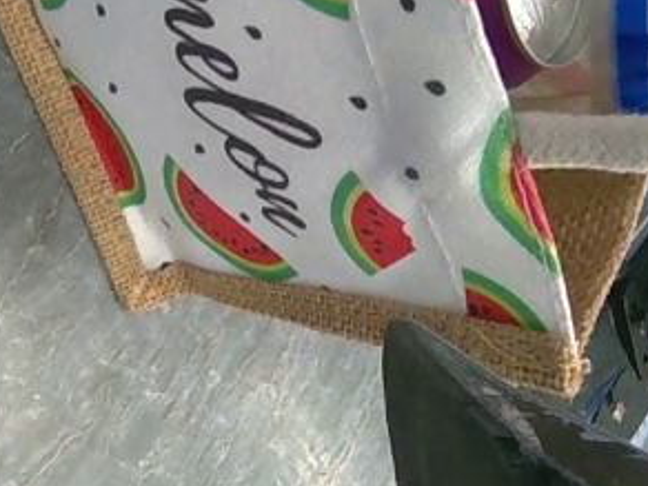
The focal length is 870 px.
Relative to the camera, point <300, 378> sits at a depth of 35.2 centimeters.
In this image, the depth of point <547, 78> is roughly 26.0 centimeters.
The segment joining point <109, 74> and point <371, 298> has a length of 9.3 centimeters.
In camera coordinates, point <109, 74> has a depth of 23.2 centimeters.
